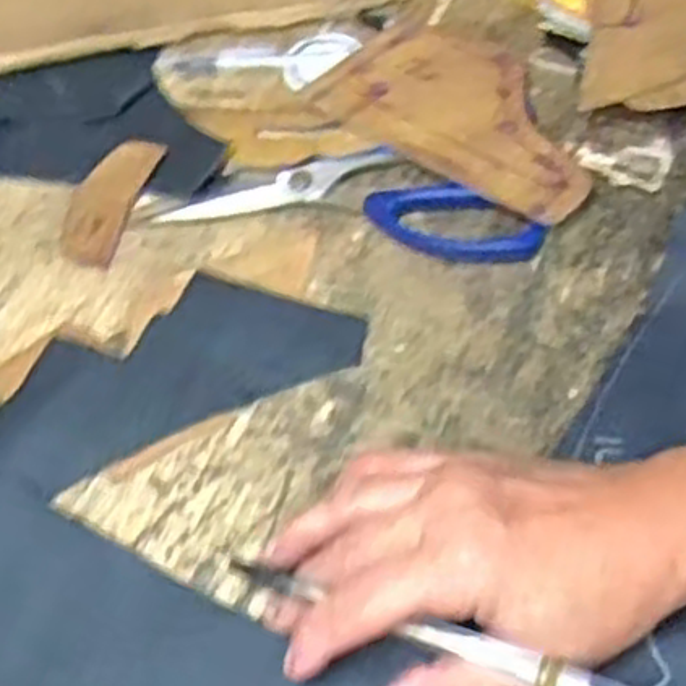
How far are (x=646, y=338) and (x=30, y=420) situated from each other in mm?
248

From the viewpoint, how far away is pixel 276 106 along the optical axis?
513 millimetres

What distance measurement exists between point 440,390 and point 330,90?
162 mm

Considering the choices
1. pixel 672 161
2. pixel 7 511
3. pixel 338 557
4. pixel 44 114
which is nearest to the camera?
pixel 338 557

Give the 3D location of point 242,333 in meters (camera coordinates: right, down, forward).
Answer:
(-0.042, -0.004, 0.456)

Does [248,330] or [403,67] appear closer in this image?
[248,330]

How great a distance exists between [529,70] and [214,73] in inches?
6.10

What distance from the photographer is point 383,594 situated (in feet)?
1.112

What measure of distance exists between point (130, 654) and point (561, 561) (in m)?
0.154

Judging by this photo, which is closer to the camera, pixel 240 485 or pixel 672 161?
pixel 240 485

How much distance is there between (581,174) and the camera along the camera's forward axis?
1.532ft

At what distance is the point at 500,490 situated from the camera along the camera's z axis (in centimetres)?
34.7

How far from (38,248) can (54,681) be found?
0.196 m

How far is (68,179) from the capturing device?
51.3 cm

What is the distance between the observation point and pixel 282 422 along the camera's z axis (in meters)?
0.431

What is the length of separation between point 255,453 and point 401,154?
15.2cm

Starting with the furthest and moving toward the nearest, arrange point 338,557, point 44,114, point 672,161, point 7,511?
point 44,114
point 672,161
point 7,511
point 338,557

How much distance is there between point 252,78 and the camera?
1.753 ft

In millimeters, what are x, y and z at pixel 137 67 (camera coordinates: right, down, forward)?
(-102, -137, 537)

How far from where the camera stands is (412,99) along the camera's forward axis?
0.494 m

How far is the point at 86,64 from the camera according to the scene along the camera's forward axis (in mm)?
539

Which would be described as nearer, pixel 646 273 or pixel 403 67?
pixel 646 273

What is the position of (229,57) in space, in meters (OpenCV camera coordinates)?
(-0.056, -0.142, 0.536)
